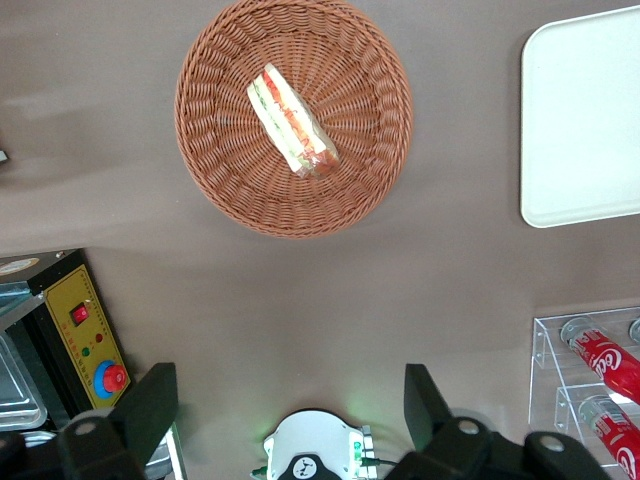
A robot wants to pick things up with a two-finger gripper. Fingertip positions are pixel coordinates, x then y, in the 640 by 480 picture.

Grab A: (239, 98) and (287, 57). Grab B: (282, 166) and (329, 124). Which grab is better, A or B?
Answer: B

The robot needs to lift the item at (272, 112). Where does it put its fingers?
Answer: [[266, 146], [311, 100]]

